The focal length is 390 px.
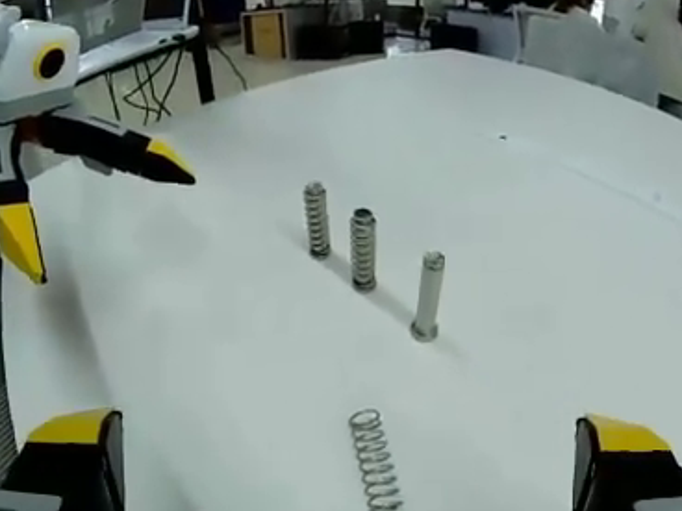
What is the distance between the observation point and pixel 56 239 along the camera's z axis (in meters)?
0.341

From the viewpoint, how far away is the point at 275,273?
0.937 ft

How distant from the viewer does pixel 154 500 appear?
15.1 centimetres

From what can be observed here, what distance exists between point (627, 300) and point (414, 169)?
25.2 centimetres

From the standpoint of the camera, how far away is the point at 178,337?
0.781 ft

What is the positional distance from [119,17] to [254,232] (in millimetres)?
6216

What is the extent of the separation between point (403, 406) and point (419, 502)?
55mm

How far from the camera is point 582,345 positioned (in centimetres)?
21.4

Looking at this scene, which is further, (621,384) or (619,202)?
(619,202)

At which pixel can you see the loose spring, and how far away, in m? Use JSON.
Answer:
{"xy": [377, 458], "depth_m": 0.173}

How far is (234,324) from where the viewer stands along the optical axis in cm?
24.6

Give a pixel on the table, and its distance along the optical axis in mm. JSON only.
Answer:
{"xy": [623, 263], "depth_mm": 272}

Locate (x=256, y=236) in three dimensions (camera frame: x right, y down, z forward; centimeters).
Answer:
(-7.0, -1.6, 32.3)

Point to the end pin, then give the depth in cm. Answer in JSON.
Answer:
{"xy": [317, 217], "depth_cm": 27.4}

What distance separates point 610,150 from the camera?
17.98 inches

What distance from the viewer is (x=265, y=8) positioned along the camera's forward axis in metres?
4.304

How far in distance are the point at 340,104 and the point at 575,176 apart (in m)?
0.378

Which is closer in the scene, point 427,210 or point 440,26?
point 427,210

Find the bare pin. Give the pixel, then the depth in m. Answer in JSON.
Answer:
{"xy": [429, 295], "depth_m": 0.211}

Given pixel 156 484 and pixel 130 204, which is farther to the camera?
pixel 130 204

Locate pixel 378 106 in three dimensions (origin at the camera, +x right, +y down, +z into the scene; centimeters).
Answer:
(6.0, -23.6, 58.8)
